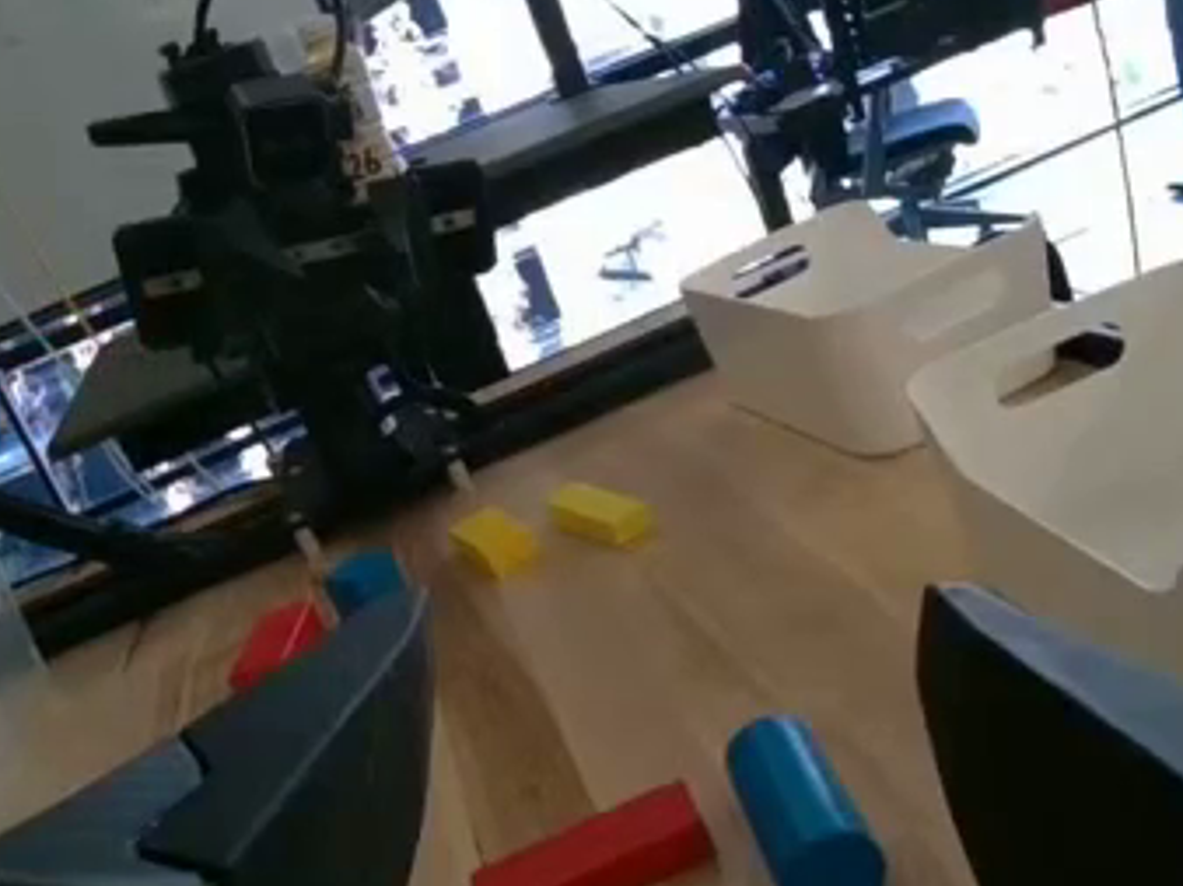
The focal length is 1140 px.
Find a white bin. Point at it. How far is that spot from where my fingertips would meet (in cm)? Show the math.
Where the fingertips would meet: at (693, 630), depth ≈ 10.9 cm
White bin: at (820, 341), depth ≈ 55.1 cm
Ahead = object depth - fingertip depth = 55.1 - 10.9 = 44.2 cm
Right of the fingertips ≈ 10.5 cm
Down from the fingertips ≈ -6.5 cm
Distance = √(ahead² + right² + down²) = √(44.2² + 10.5² + (-6.5)²) = 45.9 cm
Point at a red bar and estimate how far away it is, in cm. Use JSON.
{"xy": [565, 877], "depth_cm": 35.1}
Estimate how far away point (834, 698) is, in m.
0.411
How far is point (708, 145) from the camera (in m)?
1.228
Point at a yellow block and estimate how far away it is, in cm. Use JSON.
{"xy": [596, 509], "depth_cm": 60.5}
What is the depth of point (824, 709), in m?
0.407
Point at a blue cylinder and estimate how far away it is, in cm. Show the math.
Pixel: (820, 852)
Opposite edges: (757, 842), (850, 801)
Apparent size = √((850 - 757)² + (842 - 801)²) = 102 px
Real size ≈ 2.9 cm
Depth = focal length · real size / apparent size = 1140 · 2.9 / 102 = 32.4 cm
